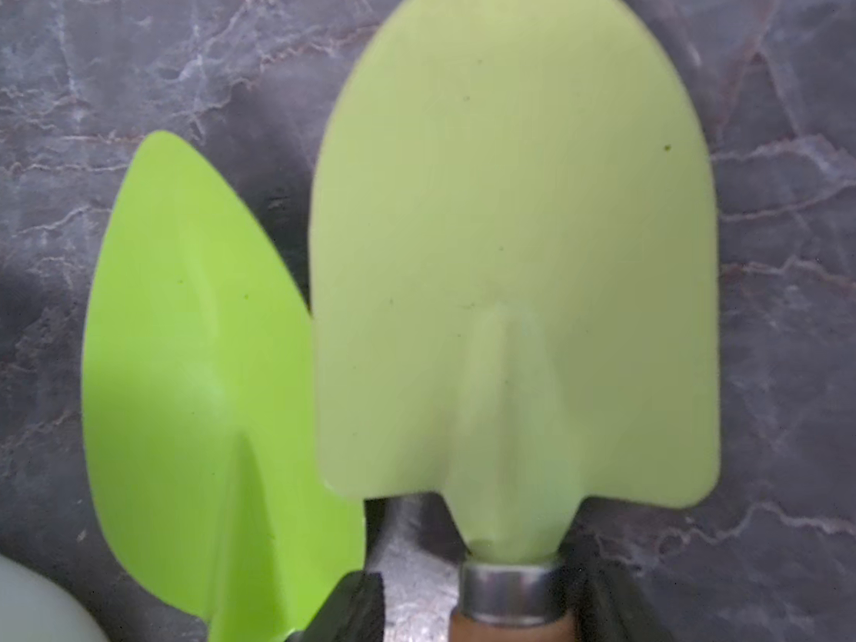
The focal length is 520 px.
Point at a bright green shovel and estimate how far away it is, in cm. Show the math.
Pixel: (512, 207)
Edge pixels: (316, 369), (717, 357)
Size in the image = √((717 − 316)² + (369 − 357)²) = 401 px
Real size ≈ 7.5 cm
Depth = focal length × real size / size in the image = 520 × 7.5 / 401 = 9.7 cm
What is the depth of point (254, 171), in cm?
12.0
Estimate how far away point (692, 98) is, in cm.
9.2
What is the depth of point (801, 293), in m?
0.088
